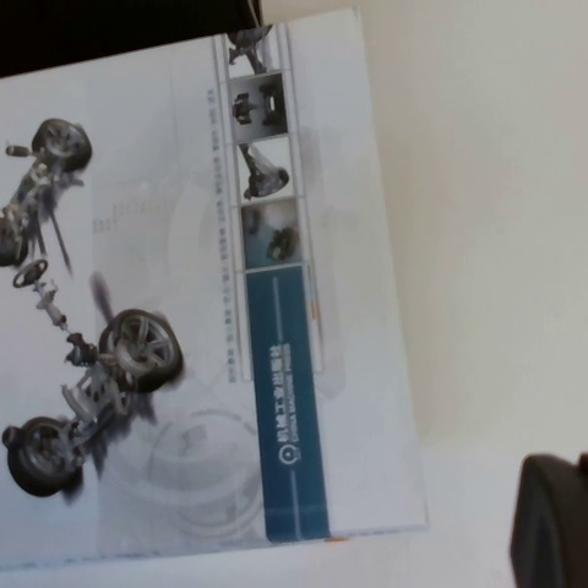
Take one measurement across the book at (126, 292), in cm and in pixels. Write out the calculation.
Real size: about 17.1 cm
Edge pixels: (97, 60), (159, 556)
Apparent size = sqrt((159 - 97)^2 + (556 - 60)^2) = 500 px
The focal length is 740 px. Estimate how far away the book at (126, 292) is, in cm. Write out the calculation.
Distance from the camera = focal length * real size / apparent size = 740 * 17.1 / 500 = 25.3 cm
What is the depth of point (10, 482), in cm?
22.9
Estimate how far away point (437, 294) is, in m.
0.283
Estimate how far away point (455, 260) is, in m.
0.284
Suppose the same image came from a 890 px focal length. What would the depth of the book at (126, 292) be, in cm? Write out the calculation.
Distance from the camera = focal length * real size / apparent size = 890 * 17.1 / 500 = 30.4 cm
